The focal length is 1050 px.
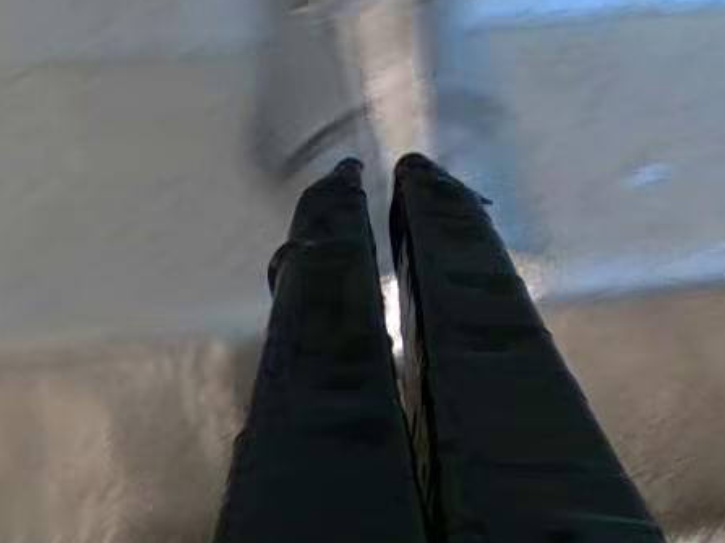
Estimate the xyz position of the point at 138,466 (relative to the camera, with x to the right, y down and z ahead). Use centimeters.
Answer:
(-6.4, 5.5, 29.3)

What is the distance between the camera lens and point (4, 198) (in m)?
0.25

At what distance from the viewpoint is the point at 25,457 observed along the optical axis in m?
0.28

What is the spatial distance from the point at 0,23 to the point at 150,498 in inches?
5.74

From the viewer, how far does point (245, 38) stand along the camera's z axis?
27.8 cm

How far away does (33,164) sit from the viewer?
0.843 feet

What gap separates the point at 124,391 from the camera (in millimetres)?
255

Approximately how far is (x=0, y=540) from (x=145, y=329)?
0.420 feet

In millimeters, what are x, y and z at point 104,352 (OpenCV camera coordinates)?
(-61, 19, 240)

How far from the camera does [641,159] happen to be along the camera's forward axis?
27.3cm

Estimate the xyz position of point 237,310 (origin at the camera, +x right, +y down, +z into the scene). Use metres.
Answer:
(-0.030, 0.009, 0.247)

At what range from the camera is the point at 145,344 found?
0.24 m

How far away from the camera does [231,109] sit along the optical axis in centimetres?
27.0

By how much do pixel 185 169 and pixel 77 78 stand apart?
0.131 feet

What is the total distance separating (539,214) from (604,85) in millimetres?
46

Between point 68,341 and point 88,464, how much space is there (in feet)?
0.20

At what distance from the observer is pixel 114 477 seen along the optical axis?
0.974ft
